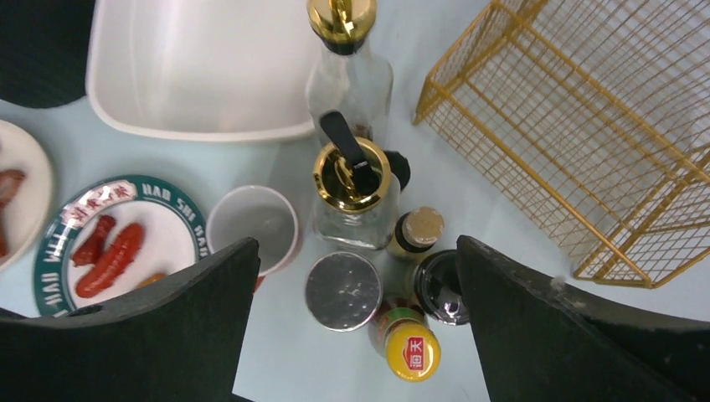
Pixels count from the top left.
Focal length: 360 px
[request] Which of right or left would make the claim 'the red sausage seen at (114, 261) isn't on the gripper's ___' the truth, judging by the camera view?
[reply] right
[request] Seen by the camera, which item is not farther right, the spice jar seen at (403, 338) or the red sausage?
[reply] the red sausage
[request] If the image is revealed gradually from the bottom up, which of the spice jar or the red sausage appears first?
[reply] the spice jar
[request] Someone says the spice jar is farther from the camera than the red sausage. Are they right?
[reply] no
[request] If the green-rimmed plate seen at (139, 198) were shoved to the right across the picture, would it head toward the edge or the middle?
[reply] the middle
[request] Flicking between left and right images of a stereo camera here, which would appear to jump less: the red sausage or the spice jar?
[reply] the red sausage
